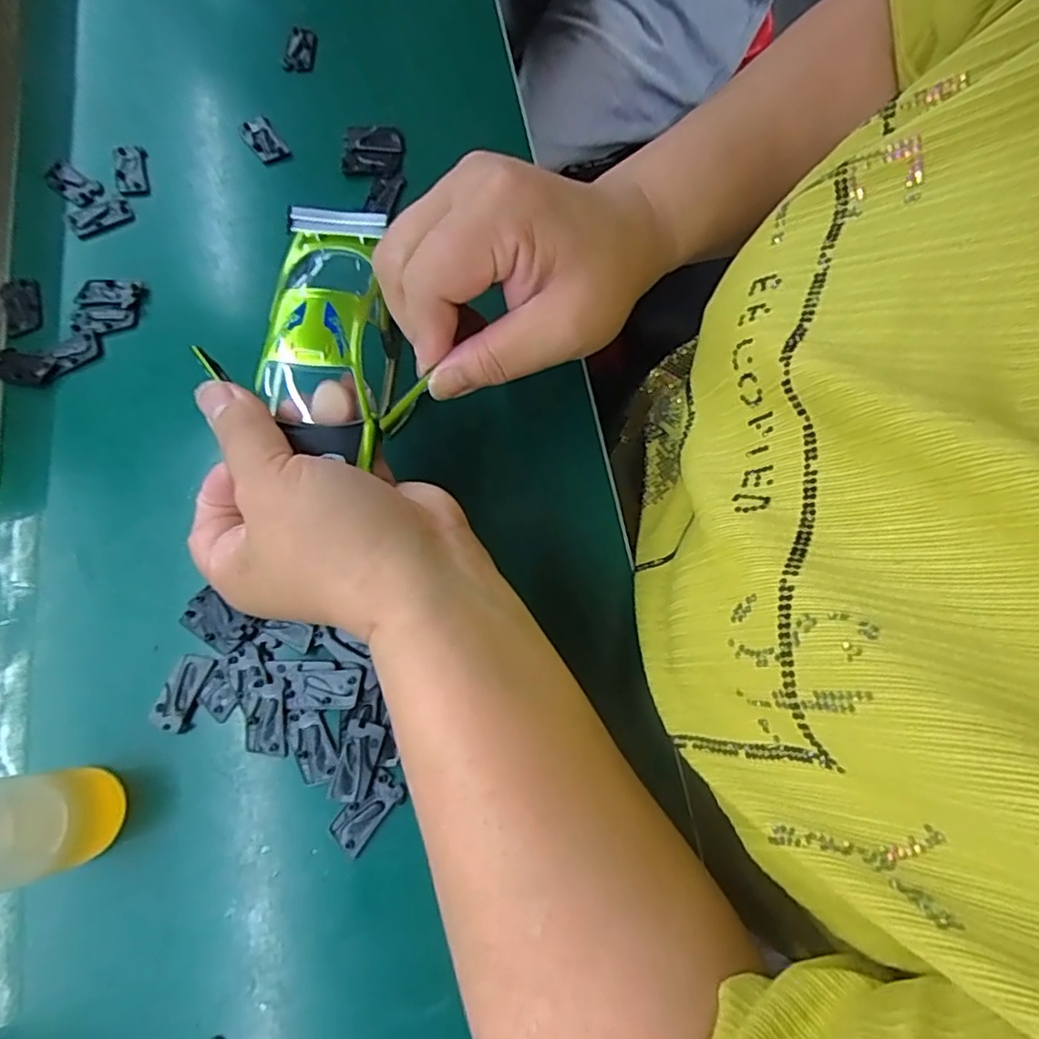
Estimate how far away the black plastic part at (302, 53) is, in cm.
39.4
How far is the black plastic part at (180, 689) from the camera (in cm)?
27.9
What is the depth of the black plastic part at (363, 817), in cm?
26.5
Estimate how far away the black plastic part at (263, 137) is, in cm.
37.1
